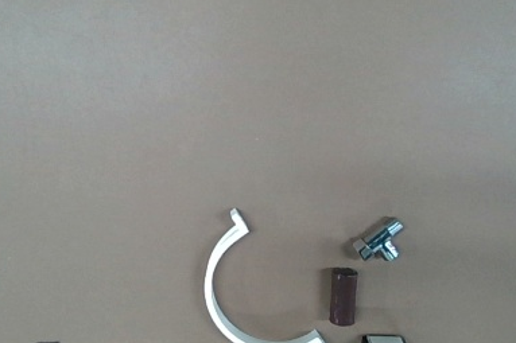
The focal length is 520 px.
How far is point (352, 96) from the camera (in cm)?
58.2
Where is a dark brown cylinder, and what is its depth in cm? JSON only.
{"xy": [344, 279], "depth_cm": 58.4}
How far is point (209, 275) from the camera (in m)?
0.585
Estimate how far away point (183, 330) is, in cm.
61.6
